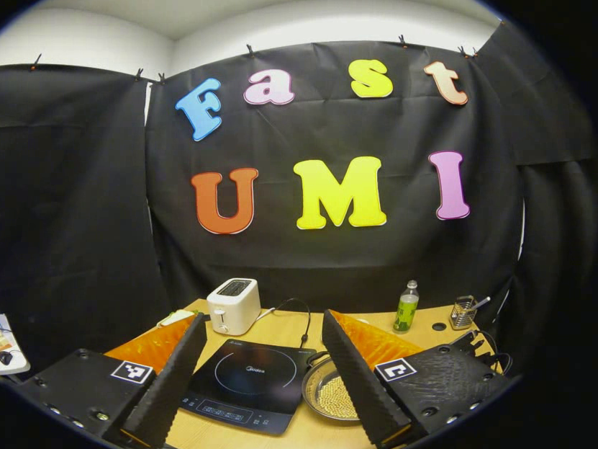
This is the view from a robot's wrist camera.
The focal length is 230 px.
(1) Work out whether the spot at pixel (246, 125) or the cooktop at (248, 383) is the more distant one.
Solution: Given the spot at pixel (246, 125) and the cooktop at (248, 383), the farther one from the lens is the spot at pixel (246, 125).
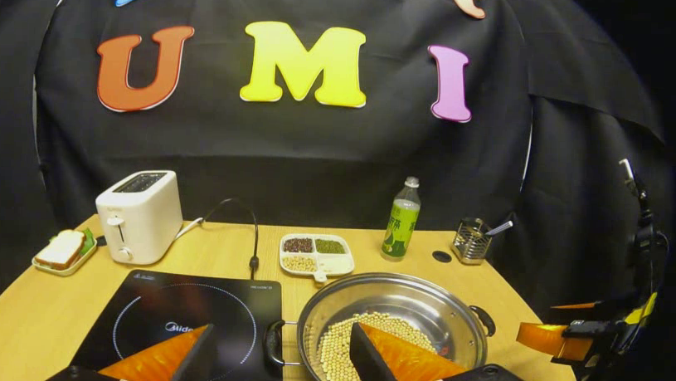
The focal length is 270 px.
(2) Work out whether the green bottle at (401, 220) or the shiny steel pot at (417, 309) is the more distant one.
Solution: Given the green bottle at (401, 220) and the shiny steel pot at (417, 309), the farther one from the lens is the green bottle.
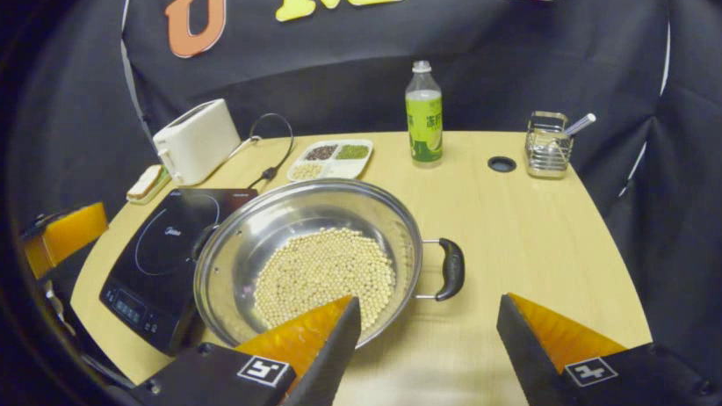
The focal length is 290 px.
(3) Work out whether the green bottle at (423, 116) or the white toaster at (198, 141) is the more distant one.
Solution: Given the green bottle at (423, 116) and the white toaster at (198, 141), the farther one from the lens is the white toaster.
